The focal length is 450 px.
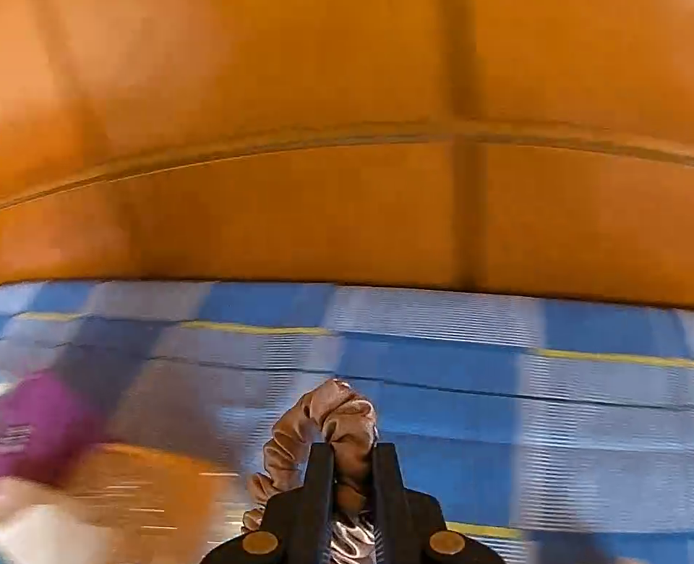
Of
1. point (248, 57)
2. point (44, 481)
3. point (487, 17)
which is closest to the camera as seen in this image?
point (44, 481)

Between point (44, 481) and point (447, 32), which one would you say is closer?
point (44, 481)

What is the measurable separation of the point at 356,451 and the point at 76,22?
0.46m

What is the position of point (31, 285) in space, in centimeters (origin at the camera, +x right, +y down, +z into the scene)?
(-51.7, -1.0, 59.7)

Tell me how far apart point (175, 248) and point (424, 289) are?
0.944ft

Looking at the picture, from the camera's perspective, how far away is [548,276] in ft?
1.30

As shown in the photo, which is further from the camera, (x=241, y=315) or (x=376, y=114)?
(x=241, y=315)

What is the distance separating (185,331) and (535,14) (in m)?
0.42

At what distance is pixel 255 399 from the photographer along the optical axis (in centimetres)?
34.7

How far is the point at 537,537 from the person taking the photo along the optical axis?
0.23m

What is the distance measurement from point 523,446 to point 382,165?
251 millimetres

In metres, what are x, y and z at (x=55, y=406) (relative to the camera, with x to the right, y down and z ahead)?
(-0.184, 0.072, 0.227)

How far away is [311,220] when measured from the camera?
42.5 cm

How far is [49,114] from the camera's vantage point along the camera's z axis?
401 mm

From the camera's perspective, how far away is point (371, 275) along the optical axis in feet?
1.49

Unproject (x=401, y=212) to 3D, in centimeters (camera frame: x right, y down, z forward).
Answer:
(4.9, -6.4, 39.8)

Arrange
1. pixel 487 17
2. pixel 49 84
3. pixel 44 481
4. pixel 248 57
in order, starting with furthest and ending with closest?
pixel 49 84 → pixel 248 57 → pixel 487 17 → pixel 44 481

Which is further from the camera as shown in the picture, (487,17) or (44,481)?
(487,17)

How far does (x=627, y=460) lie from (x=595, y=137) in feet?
0.81

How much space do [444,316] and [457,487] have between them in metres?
0.16

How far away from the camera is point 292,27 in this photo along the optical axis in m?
0.30

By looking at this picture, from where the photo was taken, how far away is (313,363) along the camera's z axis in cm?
36.7

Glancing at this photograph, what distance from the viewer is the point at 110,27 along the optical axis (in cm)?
32.4
